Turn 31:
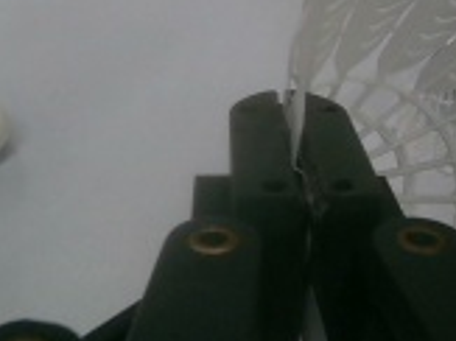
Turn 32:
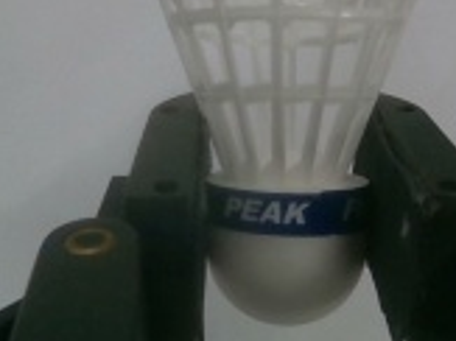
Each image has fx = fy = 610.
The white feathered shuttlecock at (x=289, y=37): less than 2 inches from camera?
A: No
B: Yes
A

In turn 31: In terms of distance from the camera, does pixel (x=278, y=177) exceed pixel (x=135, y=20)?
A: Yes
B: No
B

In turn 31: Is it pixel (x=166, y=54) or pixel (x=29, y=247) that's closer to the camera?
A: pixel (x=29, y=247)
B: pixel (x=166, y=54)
A

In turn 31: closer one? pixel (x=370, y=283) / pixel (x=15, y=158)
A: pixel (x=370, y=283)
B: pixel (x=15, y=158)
A

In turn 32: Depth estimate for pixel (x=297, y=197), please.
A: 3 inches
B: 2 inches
A

